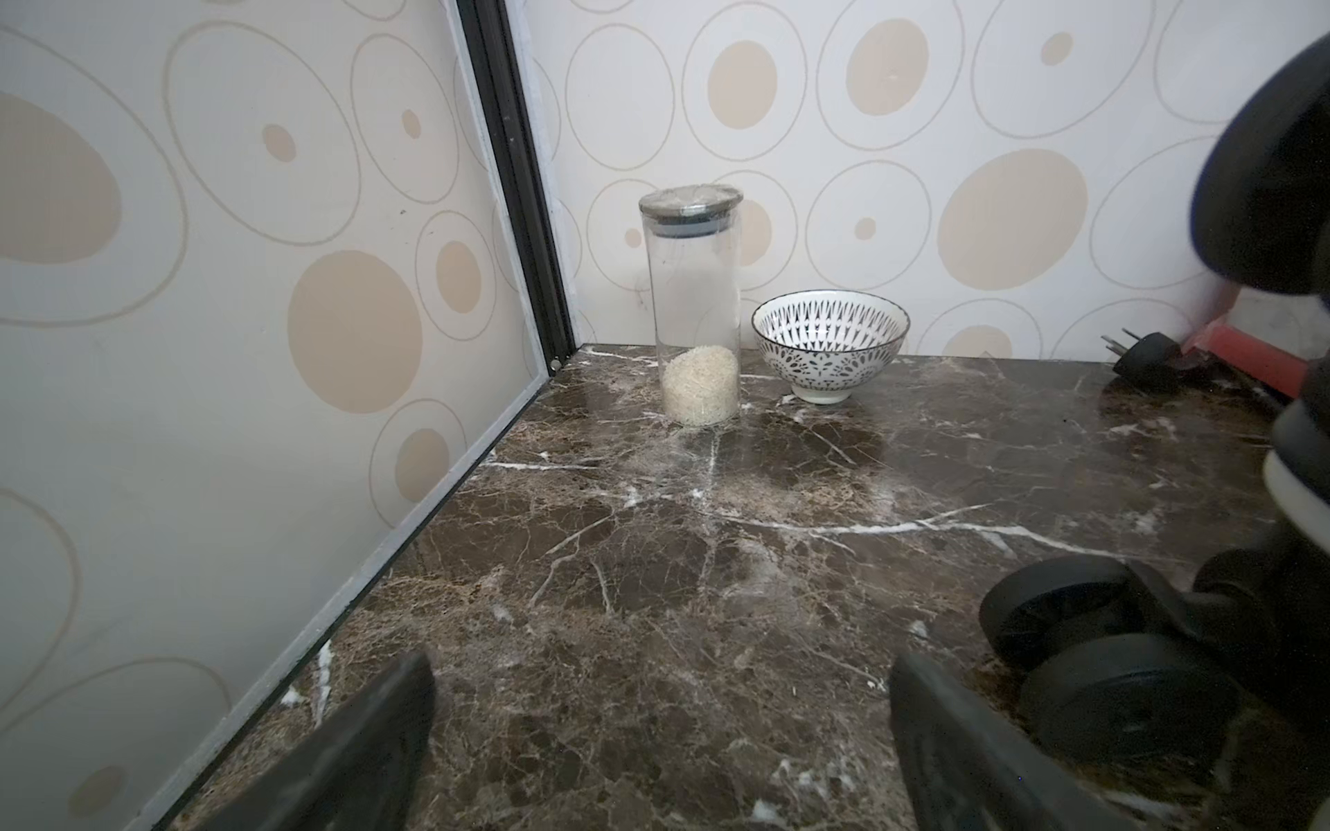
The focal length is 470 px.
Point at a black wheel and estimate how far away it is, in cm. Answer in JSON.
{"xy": [1041, 595], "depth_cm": 17.9}
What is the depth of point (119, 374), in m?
0.210
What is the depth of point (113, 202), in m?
0.206
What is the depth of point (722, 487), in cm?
30.8
